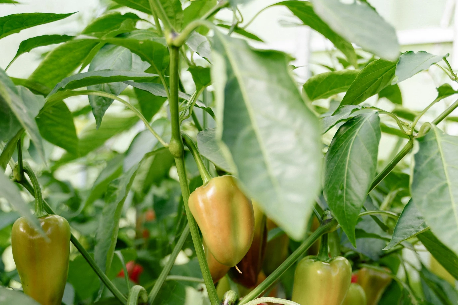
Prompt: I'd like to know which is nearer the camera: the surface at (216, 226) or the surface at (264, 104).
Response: surface at (264, 104)

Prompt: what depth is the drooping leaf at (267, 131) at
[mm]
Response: 388

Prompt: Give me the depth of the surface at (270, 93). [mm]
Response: 397

